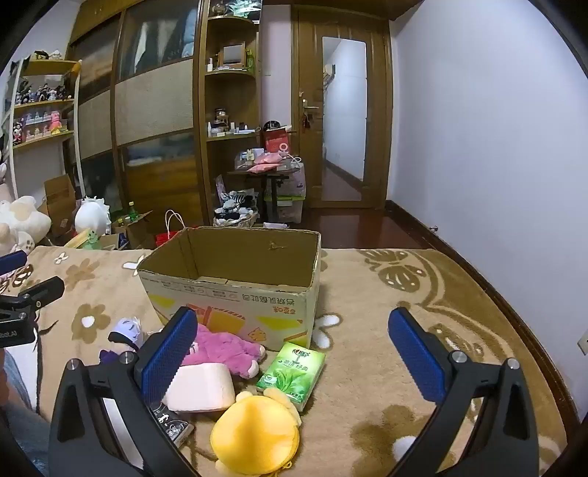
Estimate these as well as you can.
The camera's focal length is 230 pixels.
How far is the yellow plush at [255, 433] to the door at [342, 121]? Use a full sentence.
The distance separating the yellow plush at [255, 433] and the door at [342, 121] is roughly 209.4 centimeters.
Estimate how far from the lens the pale pink block at [202, 387] is. Use a full sentence.
The camera depth at the pale pink block at [202, 387] is 17.7 centimeters.
Ranking the yellow plush at [255, 433] and the point at [227, 337] by distance from the camera, which comes out farther? Use a full sentence.
Of the yellow plush at [255, 433] and the point at [227, 337], the more distant from the viewpoint is the point at [227, 337].
How far does the door at [342, 121] lie from the point of view of this shot? Use a full sentence.
From the lens, the door at [342, 121] is about 176.4 centimeters away.
Need depth of the pink plush at [224, 350] from the camera. Use a full sentence.
Looking through the camera, the pink plush at [224, 350] is about 22.5 centimeters away.
Which one is more distant from the lens: the green tissue pack at [292, 371] or the point at [361, 345]? Use a full sentence.
Between the green tissue pack at [292, 371] and the point at [361, 345], the greater distance from the camera belongs to the point at [361, 345].
I'd like the distance from the camera to the point at [199, 408]. Use a full sentence.
The point at [199, 408] has a depth from the camera of 16.3 centimeters.
